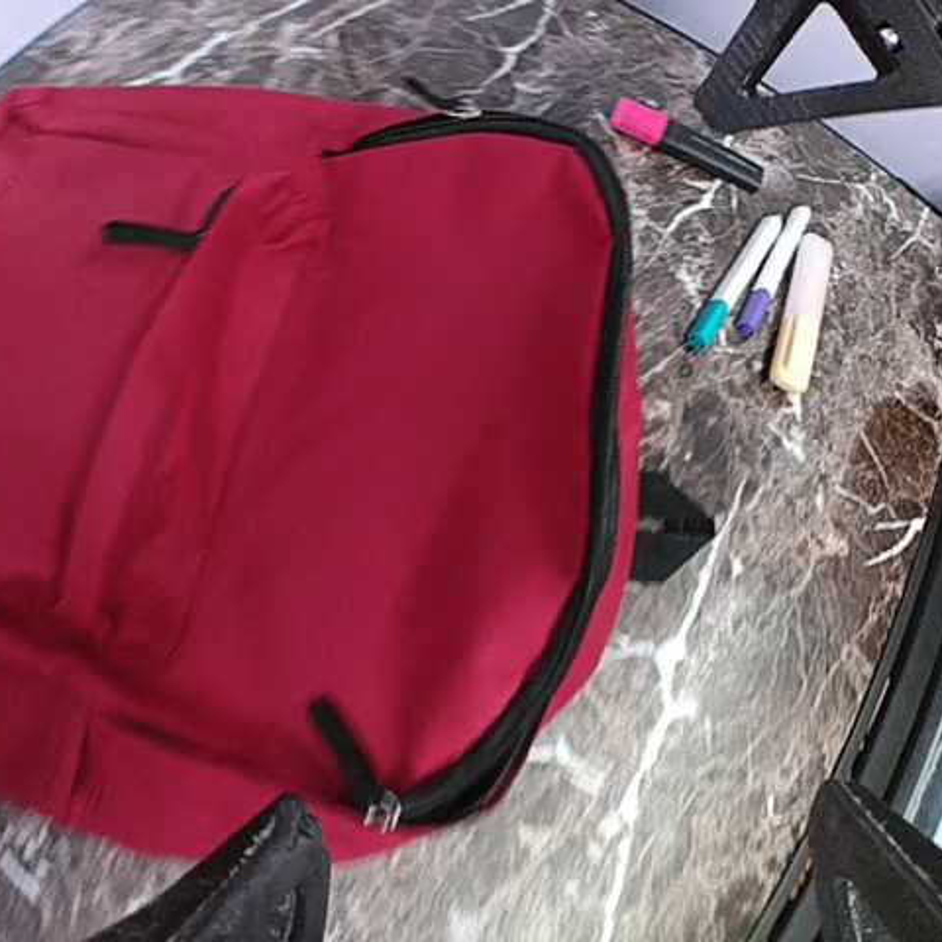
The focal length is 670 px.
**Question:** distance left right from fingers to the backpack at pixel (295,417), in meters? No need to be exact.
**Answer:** 0.11 meters left

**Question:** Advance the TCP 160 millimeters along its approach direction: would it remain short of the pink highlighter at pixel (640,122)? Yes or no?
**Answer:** Yes

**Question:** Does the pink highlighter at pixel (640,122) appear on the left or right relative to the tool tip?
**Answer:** Right

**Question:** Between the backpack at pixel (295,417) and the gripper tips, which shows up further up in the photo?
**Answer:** The backpack at pixel (295,417)

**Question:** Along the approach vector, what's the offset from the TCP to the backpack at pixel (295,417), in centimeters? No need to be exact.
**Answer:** 20 centimeters

